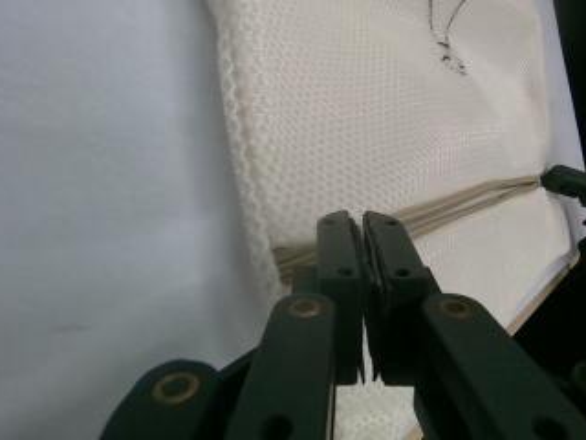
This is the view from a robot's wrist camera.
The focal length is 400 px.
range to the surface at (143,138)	0.125m
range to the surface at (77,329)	0.108m
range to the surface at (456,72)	0.272m
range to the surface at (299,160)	0.162m
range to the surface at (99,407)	0.110m
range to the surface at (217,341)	0.134m
